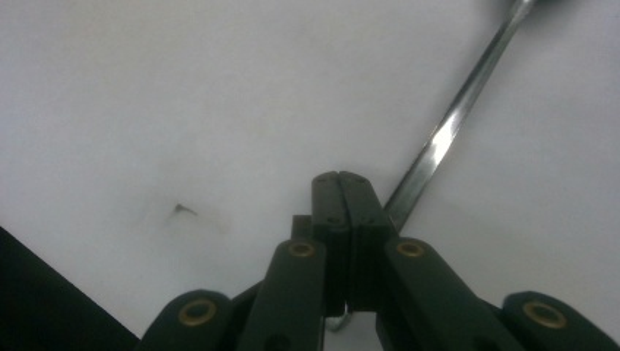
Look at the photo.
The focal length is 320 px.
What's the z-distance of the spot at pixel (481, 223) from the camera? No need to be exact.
roughly 0.11 meters
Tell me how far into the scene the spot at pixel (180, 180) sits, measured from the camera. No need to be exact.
roughly 0.12 meters
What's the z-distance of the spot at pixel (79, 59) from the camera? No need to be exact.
roughly 0.14 meters
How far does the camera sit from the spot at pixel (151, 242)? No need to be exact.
roughly 0.12 meters
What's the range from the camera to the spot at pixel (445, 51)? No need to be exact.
roughly 0.12 meters
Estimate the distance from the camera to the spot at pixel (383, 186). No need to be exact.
roughly 0.12 meters
